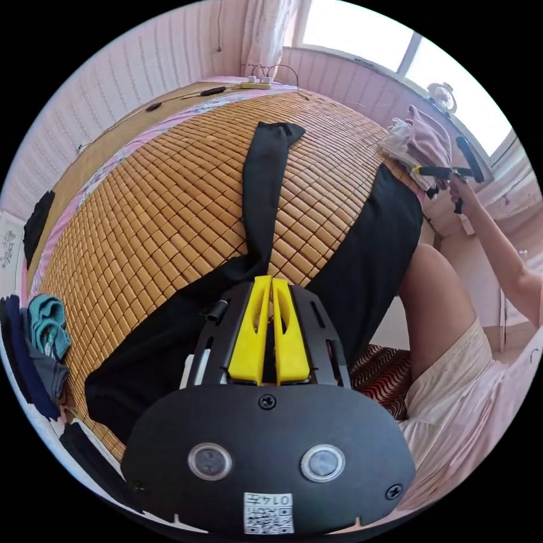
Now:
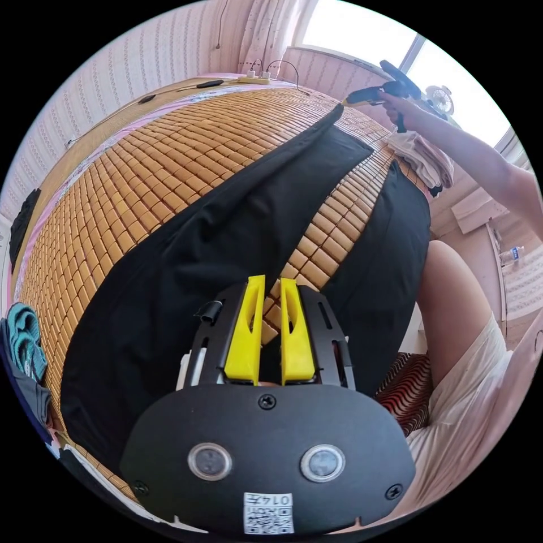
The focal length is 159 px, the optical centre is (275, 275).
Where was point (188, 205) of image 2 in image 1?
[198, 218]
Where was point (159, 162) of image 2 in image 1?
[172, 179]
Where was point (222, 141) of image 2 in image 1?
[224, 159]
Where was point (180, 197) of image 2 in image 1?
[191, 212]
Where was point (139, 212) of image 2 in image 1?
[160, 223]
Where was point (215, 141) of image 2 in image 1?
[218, 159]
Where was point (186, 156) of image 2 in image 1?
[195, 175]
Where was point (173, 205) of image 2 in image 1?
[187, 218]
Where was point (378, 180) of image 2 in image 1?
[363, 187]
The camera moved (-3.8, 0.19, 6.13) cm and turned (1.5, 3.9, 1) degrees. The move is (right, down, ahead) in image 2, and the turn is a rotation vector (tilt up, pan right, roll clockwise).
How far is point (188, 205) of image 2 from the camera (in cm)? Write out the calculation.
Same point in image 1: (198, 218)
Lens distortion: too large to triangulate
Depth ≈ 17.5 cm
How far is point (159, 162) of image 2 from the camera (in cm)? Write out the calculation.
Same point in image 1: (172, 179)
Lens distortion: too large to triangulate
Depth ≈ 19.4 cm
